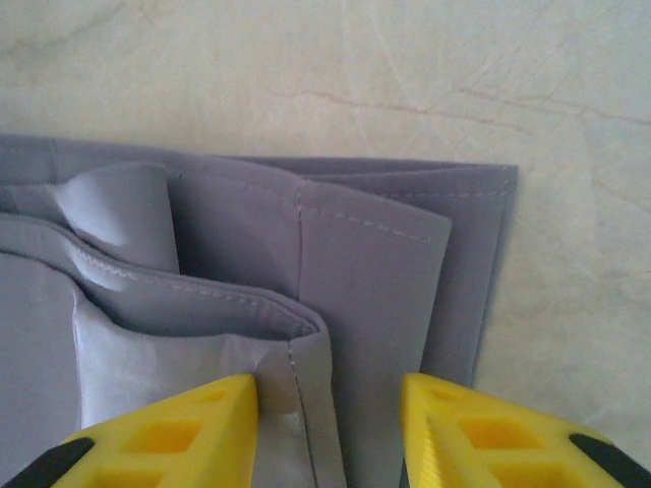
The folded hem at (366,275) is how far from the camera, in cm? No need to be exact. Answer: It's roughly 10 centimeters from the lens.
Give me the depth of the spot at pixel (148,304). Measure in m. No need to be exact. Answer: Looks like 0.11 meters.
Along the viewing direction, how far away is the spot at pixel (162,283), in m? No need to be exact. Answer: About 0.11 meters from the camera.
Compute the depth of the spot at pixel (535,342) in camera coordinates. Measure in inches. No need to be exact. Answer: Close to 4 inches.
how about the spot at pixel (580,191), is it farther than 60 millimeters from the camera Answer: yep
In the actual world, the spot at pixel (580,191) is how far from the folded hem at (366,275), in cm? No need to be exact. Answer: 6 centimeters or so.
